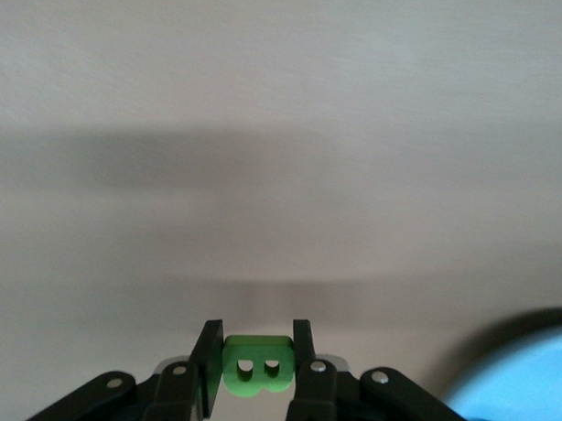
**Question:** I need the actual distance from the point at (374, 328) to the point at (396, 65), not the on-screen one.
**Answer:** 5.7 inches

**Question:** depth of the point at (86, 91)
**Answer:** 6.8 inches

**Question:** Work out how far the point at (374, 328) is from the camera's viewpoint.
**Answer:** 8.2 inches

